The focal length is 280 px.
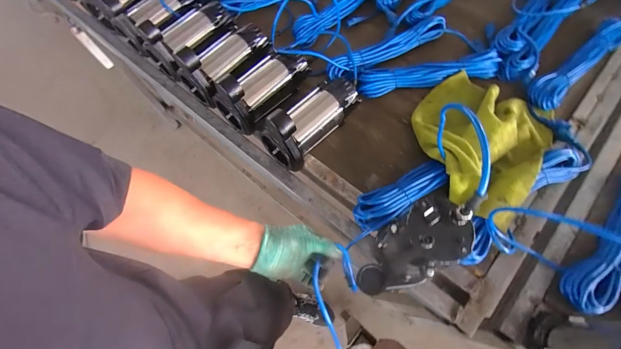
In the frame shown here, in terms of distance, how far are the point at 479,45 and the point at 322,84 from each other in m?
0.473

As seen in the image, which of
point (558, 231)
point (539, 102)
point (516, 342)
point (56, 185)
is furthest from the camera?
point (539, 102)

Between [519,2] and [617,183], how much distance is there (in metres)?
0.567

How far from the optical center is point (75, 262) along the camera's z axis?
217 mm

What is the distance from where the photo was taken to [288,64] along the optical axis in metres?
0.709

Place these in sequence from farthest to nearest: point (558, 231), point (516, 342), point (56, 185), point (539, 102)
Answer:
1. point (539, 102)
2. point (558, 231)
3. point (516, 342)
4. point (56, 185)

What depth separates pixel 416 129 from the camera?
2.133ft

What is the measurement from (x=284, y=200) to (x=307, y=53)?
0.831 meters

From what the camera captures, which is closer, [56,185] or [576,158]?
[56,185]

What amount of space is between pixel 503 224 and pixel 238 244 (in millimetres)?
501

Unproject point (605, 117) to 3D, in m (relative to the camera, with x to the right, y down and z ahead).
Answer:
(0.732, -0.143, 0.689)

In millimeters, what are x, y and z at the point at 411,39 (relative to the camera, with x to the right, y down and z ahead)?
(276, -367, 764)

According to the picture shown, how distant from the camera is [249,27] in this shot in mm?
750

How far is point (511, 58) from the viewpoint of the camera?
71.5 centimetres

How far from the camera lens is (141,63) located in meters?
0.888

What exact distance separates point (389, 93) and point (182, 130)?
1.494 metres

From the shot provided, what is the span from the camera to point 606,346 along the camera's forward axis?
38.8 cm

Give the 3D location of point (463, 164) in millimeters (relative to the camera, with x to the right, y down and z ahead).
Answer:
(303, -20, 555)

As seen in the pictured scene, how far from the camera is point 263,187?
135.9 cm

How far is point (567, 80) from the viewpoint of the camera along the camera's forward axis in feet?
2.228

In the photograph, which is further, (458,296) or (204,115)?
(204,115)

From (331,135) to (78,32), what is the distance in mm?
1106
